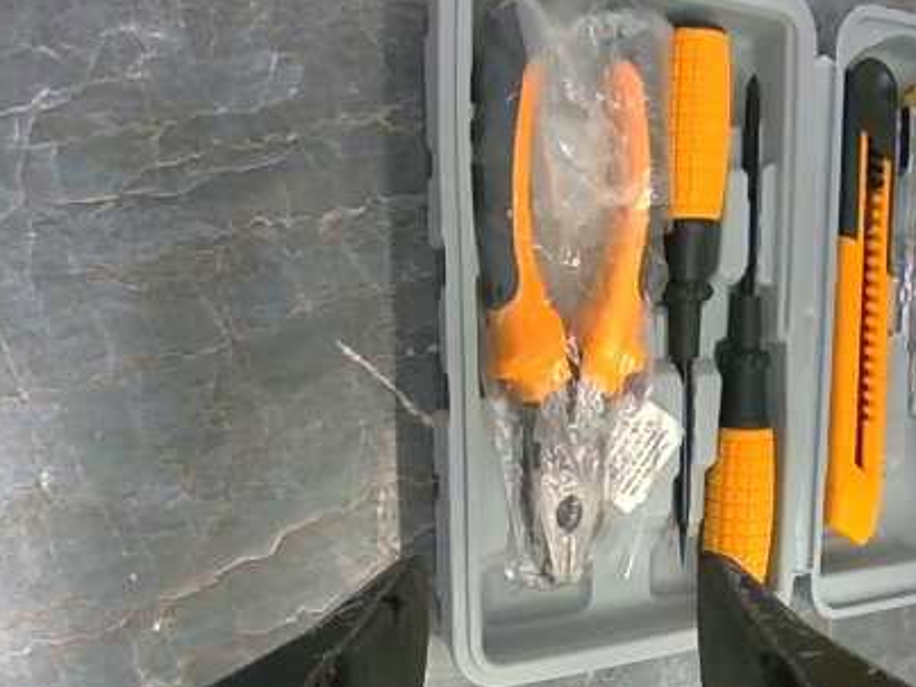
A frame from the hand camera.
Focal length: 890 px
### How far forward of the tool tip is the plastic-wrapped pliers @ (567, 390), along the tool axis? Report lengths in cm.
The plastic-wrapped pliers @ (567, 390) is 9.6 cm ahead.

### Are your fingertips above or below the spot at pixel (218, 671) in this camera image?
In the camera image, the fingertips are above the spot at pixel (218, 671).

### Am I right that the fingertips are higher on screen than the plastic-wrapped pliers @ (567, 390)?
No.

